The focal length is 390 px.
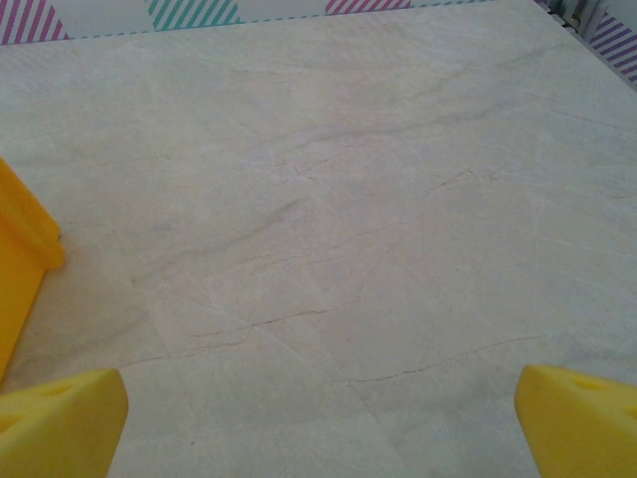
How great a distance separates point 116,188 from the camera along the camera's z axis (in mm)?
233

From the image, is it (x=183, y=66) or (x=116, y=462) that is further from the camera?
(x=183, y=66)

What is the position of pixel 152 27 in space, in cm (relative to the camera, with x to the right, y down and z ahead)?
(-16.2, -21.4, 39.0)

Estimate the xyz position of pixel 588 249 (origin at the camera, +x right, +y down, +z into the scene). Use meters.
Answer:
(0.134, 0.004, 0.188)

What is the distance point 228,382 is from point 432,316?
9.0cm

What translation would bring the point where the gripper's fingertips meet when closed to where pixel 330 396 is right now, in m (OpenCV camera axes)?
(0.005, 0.026, 0.058)

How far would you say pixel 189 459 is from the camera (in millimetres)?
140

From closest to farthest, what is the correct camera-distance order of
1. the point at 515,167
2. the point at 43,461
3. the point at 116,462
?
the point at 43,461 < the point at 116,462 < the point at 515,167

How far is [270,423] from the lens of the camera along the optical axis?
146 mm

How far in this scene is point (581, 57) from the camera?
30.3 centimetres

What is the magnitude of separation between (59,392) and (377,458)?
105 millimetres

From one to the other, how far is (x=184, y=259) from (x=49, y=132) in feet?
0.549

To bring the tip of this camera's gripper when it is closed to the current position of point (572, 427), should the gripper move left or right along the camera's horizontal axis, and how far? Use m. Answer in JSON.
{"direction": "right", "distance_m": 0.048}

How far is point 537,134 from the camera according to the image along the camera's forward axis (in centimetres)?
24.5

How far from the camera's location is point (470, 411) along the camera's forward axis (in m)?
0.145

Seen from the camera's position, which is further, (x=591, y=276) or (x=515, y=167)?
(x=515, y=167)

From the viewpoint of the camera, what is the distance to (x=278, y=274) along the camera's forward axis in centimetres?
18.8

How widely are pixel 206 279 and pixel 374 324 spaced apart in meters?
0.082

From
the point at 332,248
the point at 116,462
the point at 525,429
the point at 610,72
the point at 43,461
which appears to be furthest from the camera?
the point at 610,72

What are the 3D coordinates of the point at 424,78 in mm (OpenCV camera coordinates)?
(84, -123, 294)

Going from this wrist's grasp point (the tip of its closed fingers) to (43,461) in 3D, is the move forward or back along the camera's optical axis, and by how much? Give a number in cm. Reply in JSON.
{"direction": "back", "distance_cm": 2.6}

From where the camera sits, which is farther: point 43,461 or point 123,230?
point 123,230

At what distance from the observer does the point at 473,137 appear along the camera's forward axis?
0.246m

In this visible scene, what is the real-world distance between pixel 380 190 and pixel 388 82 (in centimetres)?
11.8

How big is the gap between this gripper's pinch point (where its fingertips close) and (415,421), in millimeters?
70

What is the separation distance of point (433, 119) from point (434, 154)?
0.120ft

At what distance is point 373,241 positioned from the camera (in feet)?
0.650
